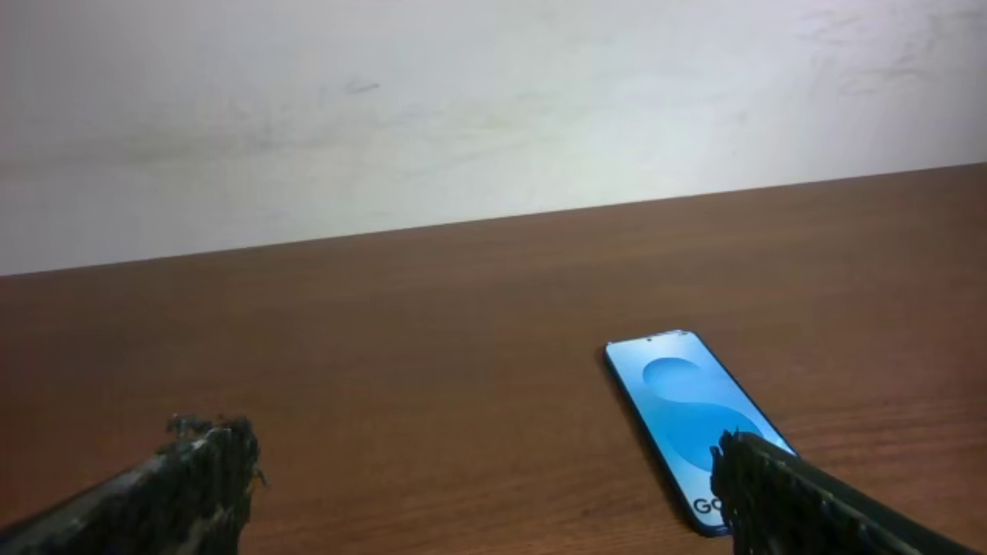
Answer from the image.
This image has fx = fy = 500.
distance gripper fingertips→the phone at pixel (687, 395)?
27.5 centimeters in a straight line.

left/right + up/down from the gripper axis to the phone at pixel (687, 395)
It's 12.8 centimeters right and 14.5 centimeters down.

